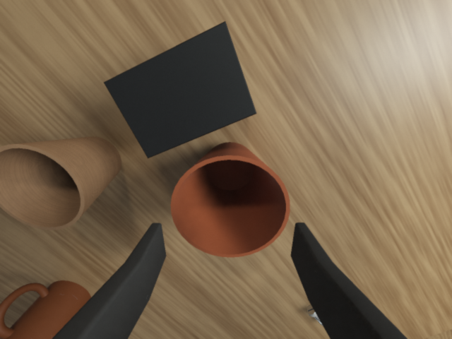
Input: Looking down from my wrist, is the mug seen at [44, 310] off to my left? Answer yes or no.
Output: yes
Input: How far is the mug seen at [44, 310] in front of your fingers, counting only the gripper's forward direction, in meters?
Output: Estimated 0.088 meters.
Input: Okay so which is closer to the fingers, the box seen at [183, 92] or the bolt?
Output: That would be the box.
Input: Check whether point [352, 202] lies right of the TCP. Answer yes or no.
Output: yes
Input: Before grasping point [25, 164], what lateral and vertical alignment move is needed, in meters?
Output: Needs 0.180 meters left and 0.018 meters up to point at point [25, 164].
